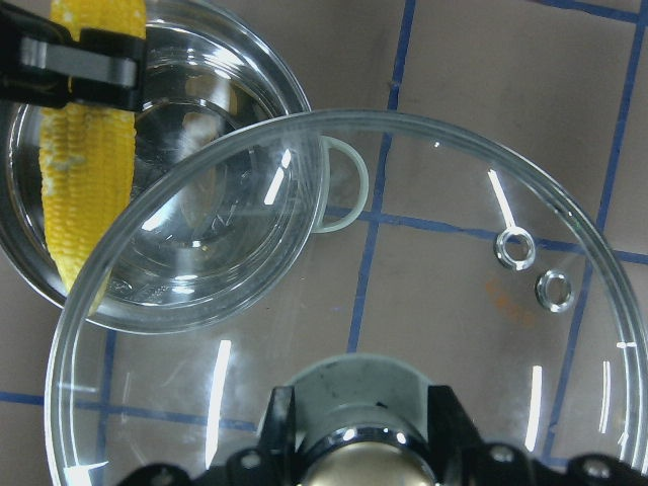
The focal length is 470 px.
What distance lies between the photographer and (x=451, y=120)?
0.468m

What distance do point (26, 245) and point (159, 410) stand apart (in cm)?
18.6

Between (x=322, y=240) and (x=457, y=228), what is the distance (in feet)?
0.453

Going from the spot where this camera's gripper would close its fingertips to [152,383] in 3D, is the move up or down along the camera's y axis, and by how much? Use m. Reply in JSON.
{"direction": "down", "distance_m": 0.068}

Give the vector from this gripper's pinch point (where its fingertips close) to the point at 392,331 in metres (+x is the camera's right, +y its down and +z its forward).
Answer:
(0.057, 0.034, 0.329)

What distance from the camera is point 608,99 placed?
0.474 metres

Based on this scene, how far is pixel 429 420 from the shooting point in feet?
0.490

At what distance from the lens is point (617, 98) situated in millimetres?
475

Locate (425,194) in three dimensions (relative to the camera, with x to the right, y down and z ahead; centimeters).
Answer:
(10.0, -4.9, 47.5)

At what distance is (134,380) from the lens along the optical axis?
42.5 centimetres

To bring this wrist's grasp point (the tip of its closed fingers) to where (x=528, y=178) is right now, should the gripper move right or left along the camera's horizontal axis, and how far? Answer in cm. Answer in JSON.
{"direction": "right", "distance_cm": 6.8}

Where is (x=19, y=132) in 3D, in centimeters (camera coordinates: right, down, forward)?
(-21.8, -7.9, 33.3)

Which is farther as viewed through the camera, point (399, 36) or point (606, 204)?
point (606, 204)

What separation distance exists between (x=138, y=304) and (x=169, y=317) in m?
0.024

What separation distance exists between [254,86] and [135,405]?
298 millimetres

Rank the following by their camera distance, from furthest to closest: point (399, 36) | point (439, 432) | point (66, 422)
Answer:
point (399, 36) → point (66, 422) → point (439, 432)

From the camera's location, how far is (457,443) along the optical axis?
12.2 cm

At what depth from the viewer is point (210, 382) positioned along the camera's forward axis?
1.430ft

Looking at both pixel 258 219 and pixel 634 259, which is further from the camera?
pixel 634 259

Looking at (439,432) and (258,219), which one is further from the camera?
(258,219)

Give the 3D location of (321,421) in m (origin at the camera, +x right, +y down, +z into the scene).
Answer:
(-0.001, 0.053, 0.138)

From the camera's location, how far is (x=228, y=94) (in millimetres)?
400

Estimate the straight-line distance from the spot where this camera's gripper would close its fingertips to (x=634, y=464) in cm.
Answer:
12.8

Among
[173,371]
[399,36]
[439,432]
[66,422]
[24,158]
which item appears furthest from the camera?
[399,36]

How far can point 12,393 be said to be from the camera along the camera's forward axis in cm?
47.6

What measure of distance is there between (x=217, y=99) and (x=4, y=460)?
43.0 centimetres
